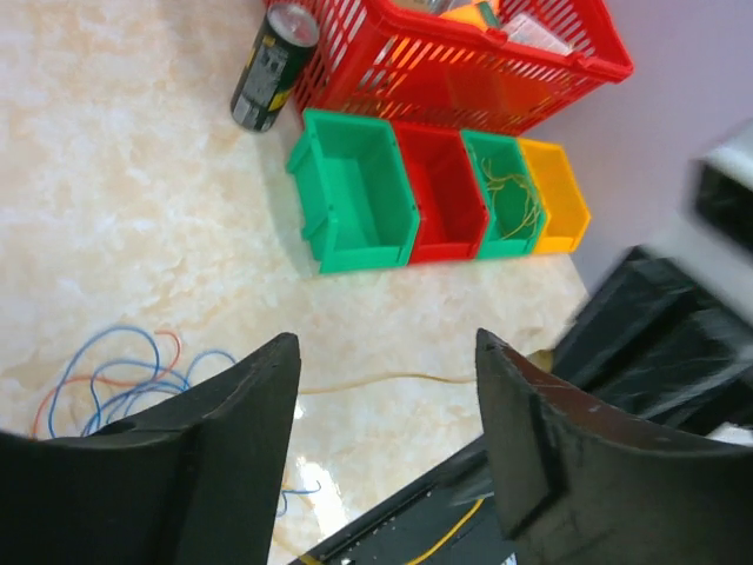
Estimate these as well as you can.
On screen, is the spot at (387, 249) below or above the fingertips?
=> Above
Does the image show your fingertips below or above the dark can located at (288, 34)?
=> Below
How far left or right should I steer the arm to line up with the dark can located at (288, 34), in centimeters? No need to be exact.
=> Left by 10 cm
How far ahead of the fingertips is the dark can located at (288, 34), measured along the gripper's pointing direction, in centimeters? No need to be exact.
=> 40 cm
